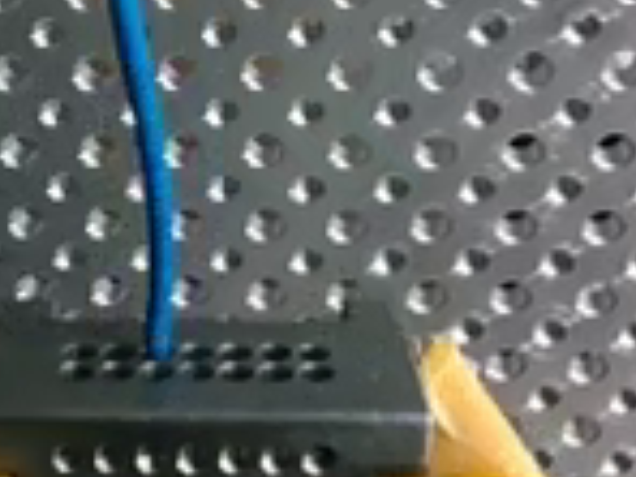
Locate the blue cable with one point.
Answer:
(131, 36)

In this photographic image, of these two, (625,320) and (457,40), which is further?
(625,320)

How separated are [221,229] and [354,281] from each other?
1.45 inches

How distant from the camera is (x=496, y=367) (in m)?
0.34

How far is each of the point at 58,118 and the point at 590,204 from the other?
12.8cm

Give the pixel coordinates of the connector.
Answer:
(195, 401)

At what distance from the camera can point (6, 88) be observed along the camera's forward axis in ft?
0.99

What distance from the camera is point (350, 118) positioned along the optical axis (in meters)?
0.30

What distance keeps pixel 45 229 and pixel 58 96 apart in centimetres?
3.7

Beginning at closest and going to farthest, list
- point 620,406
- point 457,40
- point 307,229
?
point 457,40, point 307,229, point 620,406

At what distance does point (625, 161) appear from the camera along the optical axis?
0.31 m

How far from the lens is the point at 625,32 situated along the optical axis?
0.29 metres

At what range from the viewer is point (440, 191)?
1.027 ft

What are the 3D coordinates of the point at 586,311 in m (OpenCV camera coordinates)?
(0.066, 0.018, 0.330)

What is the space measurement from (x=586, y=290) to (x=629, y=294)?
0.40 inches

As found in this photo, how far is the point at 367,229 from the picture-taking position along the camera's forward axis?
31.9 cm

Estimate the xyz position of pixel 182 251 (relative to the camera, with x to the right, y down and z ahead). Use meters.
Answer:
(-0.034, 0.003, 0.322)

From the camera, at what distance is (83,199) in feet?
1.03

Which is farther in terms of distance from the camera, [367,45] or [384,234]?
[384,234]
